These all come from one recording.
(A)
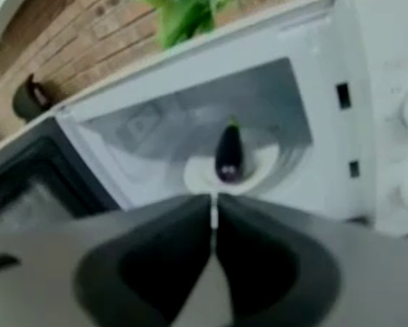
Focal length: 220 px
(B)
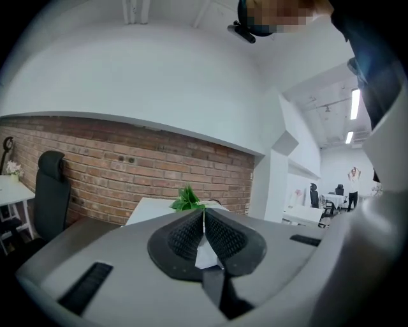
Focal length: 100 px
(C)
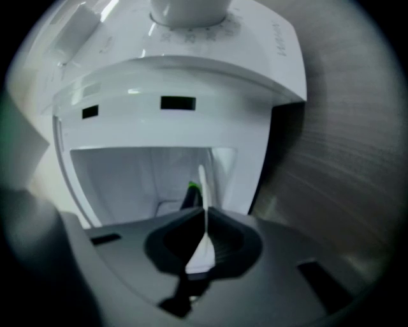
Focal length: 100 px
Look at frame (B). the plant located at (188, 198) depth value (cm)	35.1
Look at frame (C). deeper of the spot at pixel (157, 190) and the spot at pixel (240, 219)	spot at pixel (157, 190)
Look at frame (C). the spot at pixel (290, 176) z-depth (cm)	7.4
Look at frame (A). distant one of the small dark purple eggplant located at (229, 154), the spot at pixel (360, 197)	small dark purple eggplant located at (229, 154)
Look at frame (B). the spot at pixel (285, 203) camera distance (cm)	121.7
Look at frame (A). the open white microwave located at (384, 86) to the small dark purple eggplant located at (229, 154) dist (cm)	22.7
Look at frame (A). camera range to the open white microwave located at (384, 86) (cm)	10.1
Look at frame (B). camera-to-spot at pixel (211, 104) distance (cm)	61.7
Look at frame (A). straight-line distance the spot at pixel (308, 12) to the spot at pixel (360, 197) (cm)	19.6
